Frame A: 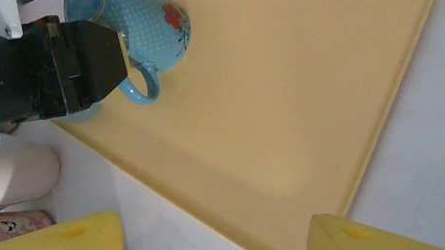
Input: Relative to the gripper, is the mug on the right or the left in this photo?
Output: Left.
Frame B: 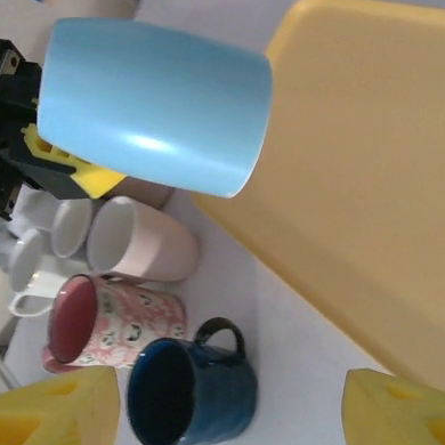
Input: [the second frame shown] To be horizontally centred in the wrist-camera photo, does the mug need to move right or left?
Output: Right.
